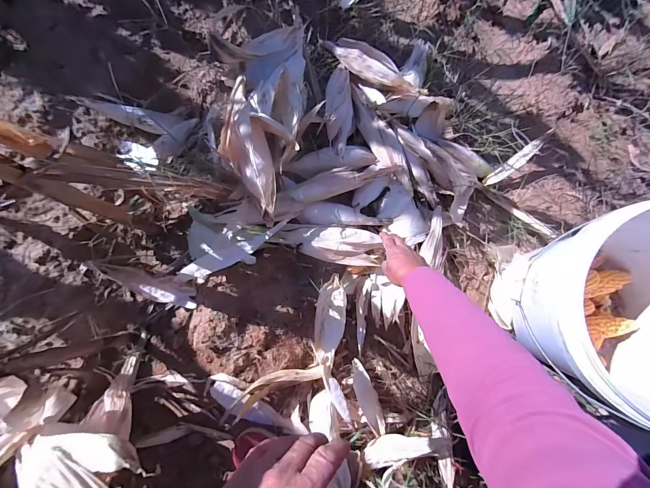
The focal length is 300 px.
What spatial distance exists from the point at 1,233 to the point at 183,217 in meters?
0.35

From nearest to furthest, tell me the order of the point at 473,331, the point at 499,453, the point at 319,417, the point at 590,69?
the point at 499,453, the point at 473,331, the point at 319,417, the point at 590,69

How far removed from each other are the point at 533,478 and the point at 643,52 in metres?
1.22

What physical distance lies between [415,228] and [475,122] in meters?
0.33

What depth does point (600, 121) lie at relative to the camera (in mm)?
812

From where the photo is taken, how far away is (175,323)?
0.65m

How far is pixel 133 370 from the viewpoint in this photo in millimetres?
622

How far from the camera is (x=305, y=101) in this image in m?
0.68

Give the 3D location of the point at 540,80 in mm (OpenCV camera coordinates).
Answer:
(568, -431, 795)

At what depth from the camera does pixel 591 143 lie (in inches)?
31.59

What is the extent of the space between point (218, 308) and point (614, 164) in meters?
1.05

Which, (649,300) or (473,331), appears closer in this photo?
(473,331)

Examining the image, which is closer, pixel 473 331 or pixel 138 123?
pixel 473 331

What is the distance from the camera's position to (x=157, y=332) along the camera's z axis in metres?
0.66

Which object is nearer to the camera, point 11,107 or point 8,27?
point 11,107

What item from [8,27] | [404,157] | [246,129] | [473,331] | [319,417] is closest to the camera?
[473,331]

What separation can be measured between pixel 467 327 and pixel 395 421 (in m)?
0.34

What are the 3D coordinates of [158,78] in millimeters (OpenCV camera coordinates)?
(-416, -414, 754)

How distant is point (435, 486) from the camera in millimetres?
603

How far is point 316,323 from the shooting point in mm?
667

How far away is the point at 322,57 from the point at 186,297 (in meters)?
0.64

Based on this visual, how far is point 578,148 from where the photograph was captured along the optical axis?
2.639 feet

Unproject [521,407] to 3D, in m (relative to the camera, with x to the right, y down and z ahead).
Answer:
(0.165, 0.137, 0.254)
